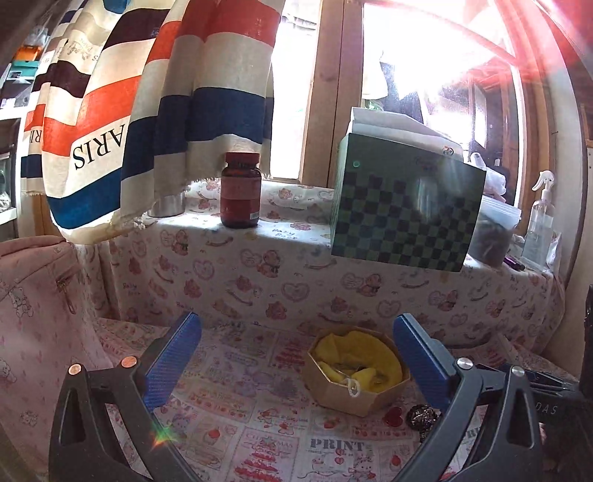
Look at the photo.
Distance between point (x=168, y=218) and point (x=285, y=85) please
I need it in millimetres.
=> It's about 340 millimetres.
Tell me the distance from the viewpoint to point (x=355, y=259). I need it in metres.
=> Point (x=355, y=259) sits about 0.270 metres away.
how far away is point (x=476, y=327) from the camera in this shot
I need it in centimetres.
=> I'd estimate 28.4 centimetres.
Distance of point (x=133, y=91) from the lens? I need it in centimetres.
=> About 22.0 centimetres.
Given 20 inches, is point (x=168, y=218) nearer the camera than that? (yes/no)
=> Yes.
